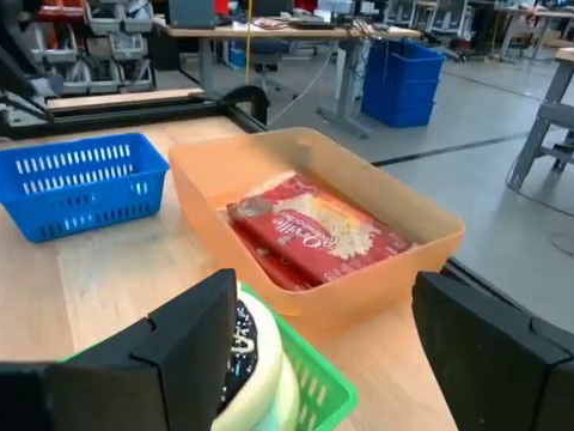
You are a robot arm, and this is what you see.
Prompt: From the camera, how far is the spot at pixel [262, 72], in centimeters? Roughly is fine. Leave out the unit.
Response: 368

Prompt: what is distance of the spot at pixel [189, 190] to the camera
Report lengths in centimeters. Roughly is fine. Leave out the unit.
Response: 37

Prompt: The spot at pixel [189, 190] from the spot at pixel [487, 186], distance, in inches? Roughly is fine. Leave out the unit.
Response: 100

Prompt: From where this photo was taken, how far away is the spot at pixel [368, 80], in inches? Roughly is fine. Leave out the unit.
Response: 126

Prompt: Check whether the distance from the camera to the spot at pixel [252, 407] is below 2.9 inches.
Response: no

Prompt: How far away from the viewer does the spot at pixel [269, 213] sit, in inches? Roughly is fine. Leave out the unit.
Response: 15

